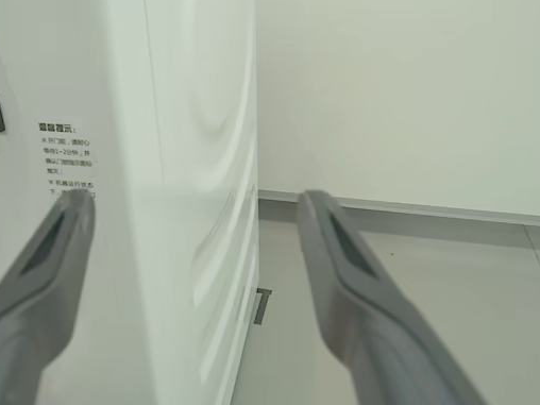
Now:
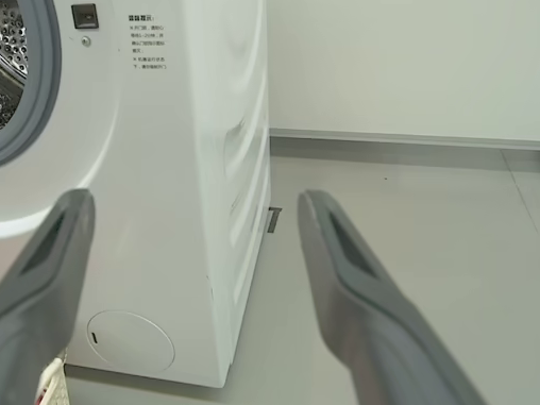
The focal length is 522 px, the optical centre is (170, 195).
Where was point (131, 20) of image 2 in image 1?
[43, 130]
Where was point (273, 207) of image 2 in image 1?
[262, 289]
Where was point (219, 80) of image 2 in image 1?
[184, 186]
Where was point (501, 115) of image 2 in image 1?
[525, 188]
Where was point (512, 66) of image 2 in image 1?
out of view
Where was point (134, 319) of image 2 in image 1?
out of view
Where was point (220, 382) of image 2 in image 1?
out of view
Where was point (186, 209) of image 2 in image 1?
[131, 371]
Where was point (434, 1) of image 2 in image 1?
[451, 59]
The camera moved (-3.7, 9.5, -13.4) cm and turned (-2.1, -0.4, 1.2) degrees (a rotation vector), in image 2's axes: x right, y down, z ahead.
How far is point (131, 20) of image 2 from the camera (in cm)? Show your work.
In image 1: (43, 130)
Lens distortion: small
Without the rotation = (43, 130) rotated by (2.1, 0.4, -1.2) degrees = (45, 113)
Shift in y = 113 − 20 = 93 px
Pixels from centre = 113 − 195 = -82 px
Depth = (focal length × move down − pixels from centre × move ahead) ÷ shift = (522 × 9.5 − (-82) × (-13.4)) ÷ 93 = (4959 − 1098.8) ÷ 93 = 3860.2 ÷ 93 = 41.5 cm
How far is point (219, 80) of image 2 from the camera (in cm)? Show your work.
In image 1: (184, 186)
Lens distortion: small
Without the rotation = (184, 186) rotated by (2.1, 0.4, -1.2) degrees = (187, 167)
Shift in y = 167 − 80 = 87 px
Pixels from centre = 167 − 195 = -28 px
Depth = (focal length × move down − pixels from centre × move ahead) ÷ shift = (522 × 9.5 − (-28) × (-13.4)) ÷ 87 = (4959 − 375.2) ÷ 87 = 4583.8 ÷ 87 = 52.7 cm
